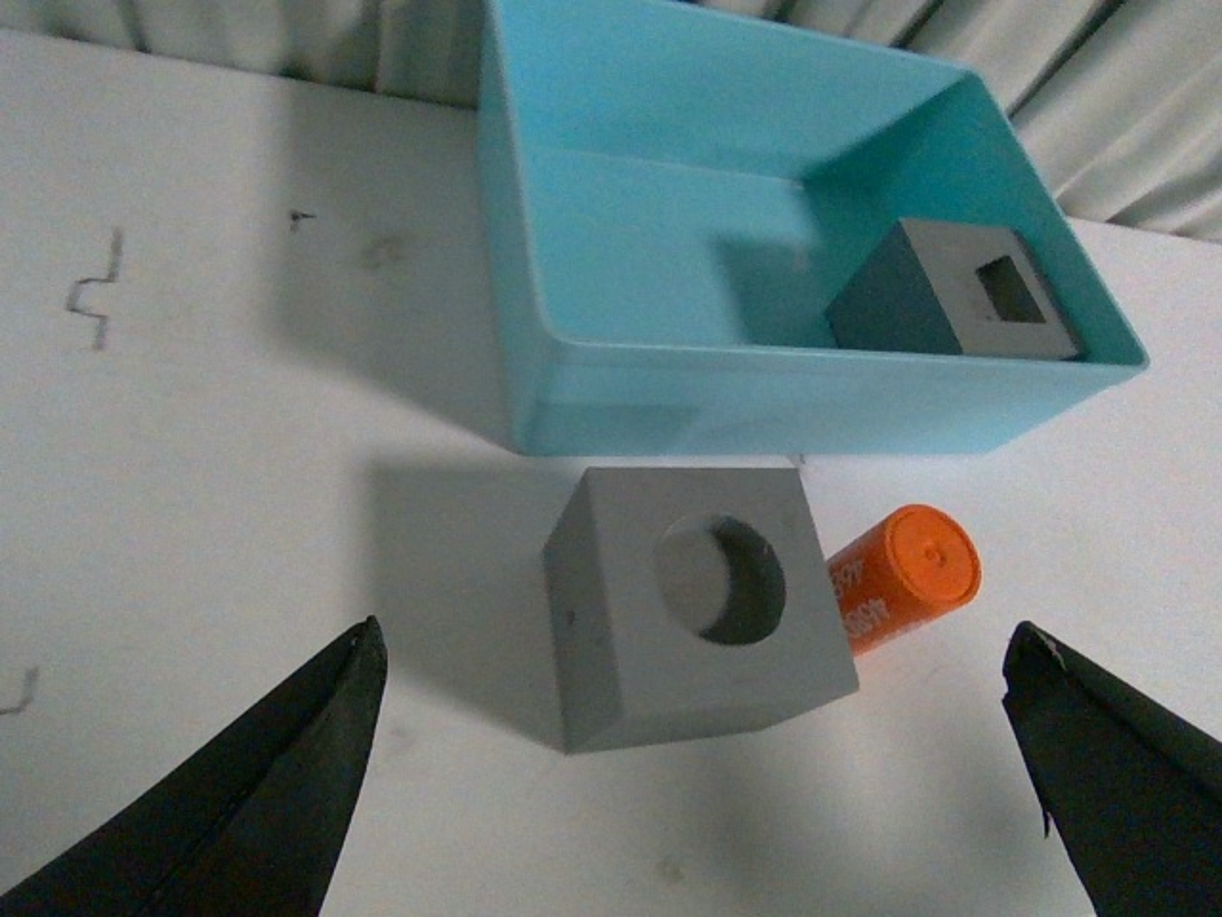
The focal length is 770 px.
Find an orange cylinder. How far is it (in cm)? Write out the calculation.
Position in the image: (909, 572)
Opposite edges: (878, 526), (924, 621)
Apparent span = sqrt((924 - 878)^2 + (621 - 526)^2) = 106 px
Physical span: about 4.1 cm
Distance = focal length * physical span / apparent span = 770 * 4.1 / 106 = 29.8 cm
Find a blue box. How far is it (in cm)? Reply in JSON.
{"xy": [694, 170], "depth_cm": 50.5}
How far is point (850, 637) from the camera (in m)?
0.33
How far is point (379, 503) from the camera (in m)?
0.33
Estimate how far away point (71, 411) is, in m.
0.31
